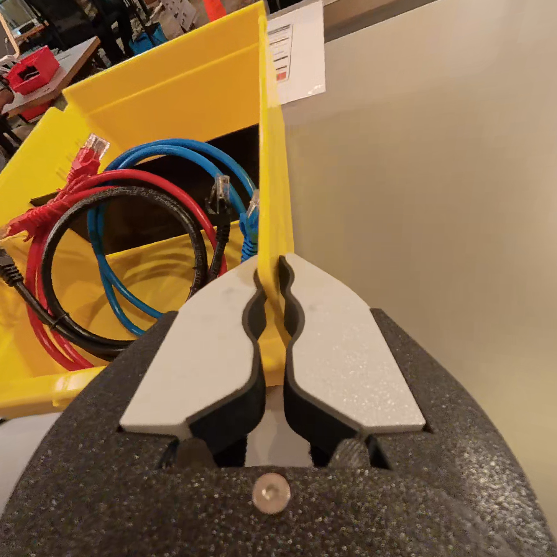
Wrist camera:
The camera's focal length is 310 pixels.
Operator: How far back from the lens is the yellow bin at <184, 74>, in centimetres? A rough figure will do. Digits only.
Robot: 29
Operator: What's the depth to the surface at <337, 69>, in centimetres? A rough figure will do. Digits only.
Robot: 37
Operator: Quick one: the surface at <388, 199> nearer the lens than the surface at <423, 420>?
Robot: no
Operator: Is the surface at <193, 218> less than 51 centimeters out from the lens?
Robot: yes
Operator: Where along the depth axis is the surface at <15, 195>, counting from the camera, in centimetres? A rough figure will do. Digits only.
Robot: 23
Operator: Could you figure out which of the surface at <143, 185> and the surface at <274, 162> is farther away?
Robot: surface at <143, 185>
